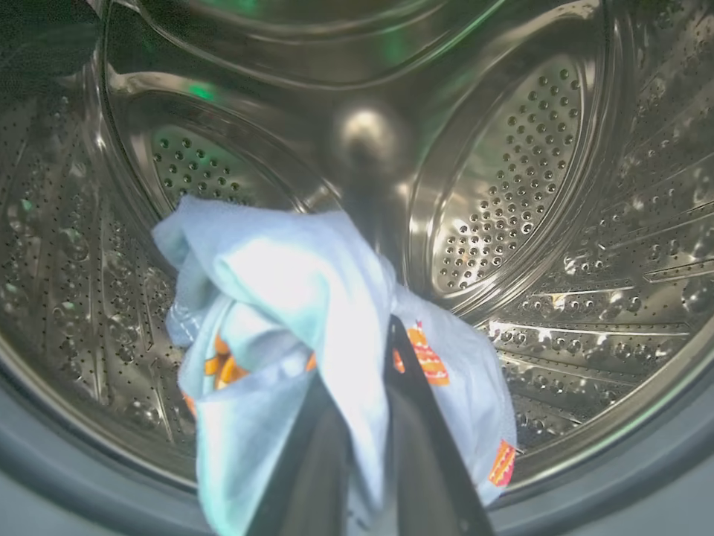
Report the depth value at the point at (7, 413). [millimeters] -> 154 millimeters.
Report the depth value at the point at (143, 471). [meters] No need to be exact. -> 0.18 meters.
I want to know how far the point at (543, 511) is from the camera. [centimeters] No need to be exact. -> 16 centimeters.
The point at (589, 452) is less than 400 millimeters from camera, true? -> Yes.
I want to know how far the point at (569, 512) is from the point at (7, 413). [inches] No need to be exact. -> 10 inches.
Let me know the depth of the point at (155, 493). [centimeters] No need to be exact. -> 18 centimeters.
